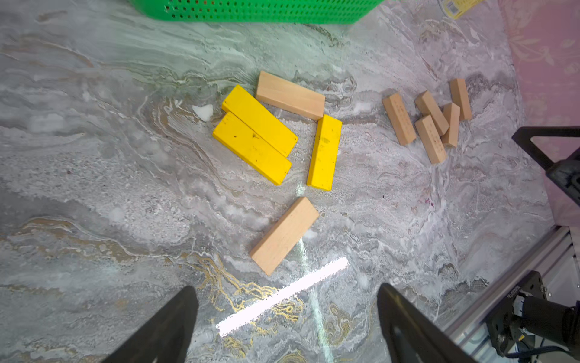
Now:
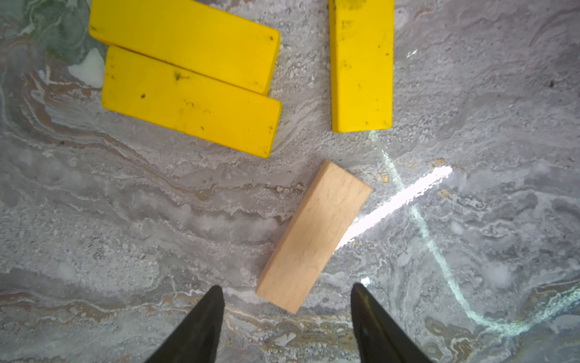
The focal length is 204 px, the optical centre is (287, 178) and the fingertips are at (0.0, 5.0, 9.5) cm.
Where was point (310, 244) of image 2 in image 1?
[284, 238]
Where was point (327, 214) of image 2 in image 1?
[297, 221]
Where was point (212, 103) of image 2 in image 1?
[264, 152]
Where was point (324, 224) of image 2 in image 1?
[294, 229]
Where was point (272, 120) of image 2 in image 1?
[286, 169]
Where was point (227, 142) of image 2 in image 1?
[265, 171]
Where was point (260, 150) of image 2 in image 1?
[278, 180]
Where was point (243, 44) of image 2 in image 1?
[284, 136]
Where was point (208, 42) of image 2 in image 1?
[271, 128]
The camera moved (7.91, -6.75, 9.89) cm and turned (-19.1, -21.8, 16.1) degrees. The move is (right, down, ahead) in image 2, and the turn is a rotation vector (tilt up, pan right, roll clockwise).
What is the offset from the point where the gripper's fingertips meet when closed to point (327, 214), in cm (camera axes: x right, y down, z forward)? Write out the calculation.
Same point in image 1: (297, 221)
Lens distortion: small
With the camera's turn undone = (297, 221) rotated by (19.1, 21.8, -16.1) degrees = (383, 136)
Disparity in y = 136 - 214 = -78 px
Pixels from centre = 136 - 178 = -42 px
Depth = (focal length * move down - pixels from centre * move ahead) / disparity = (204 * (-6.75) - (-42) * 9.89) / (-78) = (-1377 - (-415.38)) / (-78) = -961.62 / (-78) = 12.3 cm
Right of the camera ≈ 2.4 cm
Down from the camera ≈ 2.0 cm
Offset = (right, down, depth) - fingertips = (2.4, 2.0, 12.3) - (0.0, 5.0, 9.5) = (2.4, -3.0, 2.8) cm
If I closed now, would that point be between the fingertips? no
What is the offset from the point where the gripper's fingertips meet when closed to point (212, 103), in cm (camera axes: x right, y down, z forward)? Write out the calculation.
Same point in image 1: (264, 152)
Lens distortion: small
With the camera's turn undone = (264, 152) rotated by (19.1, 21.8, -16.1) degrees = (326, 72)
Disparity in x = 326 - 212 = 114 px
Pixels from centre = 326 - 287 = 39 px
Depth = (focal length * move right - pixels from centre * move ahead) / disparity = (204 * 7.91 - 39 * 9.89) / 114 = (1613.64 - 385.71) / 114 = 1227.93 / 114 = 10.8 cm
Right of the camera ≈ -4.0 cm
Down from the camera ≈ -3.7 cm
Offset = (right, down, depth) - fingertips = (-4.0, -3.7, 10.8) - (0.0, 5.0, 9.5) = (-4.0, -8.7, 1.3) cm
If I closed now, would that point be between the fingertips? no
